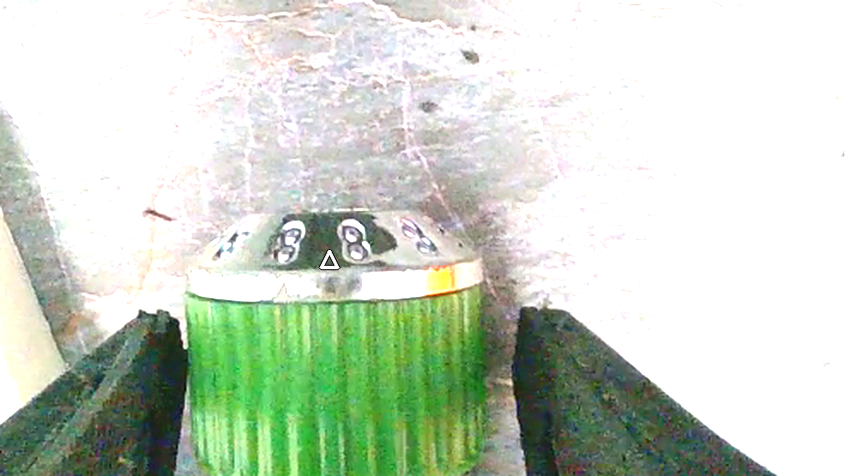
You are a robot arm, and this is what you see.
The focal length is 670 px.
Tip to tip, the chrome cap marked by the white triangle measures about 3.8 centimeters.
